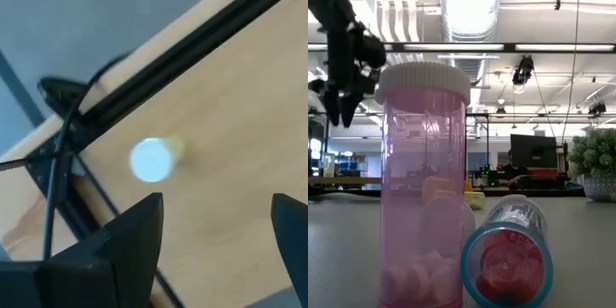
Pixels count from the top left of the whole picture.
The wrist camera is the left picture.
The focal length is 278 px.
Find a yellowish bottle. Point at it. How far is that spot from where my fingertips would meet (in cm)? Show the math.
Where the fingertips would meet: pixel (219, 204), depth ≈ 11.0 cm
Yellowish bottle: pixel (151, 160), depth ≈ 17.2 cm
Forward = object depth − fingertip depth = 17.2 − 11.0 = 6.2 cm
Right of the fingertips ≈ -3.6 cm
Down from the fingertips ≈ -1.7 cm
Straight-line distance = √(forward² + right² + down²) = √(6.2² + (-3.6)² + (-1.7)²) = 7.4 cm
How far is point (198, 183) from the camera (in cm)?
23.4
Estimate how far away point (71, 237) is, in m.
0.32
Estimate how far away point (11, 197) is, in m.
0.33
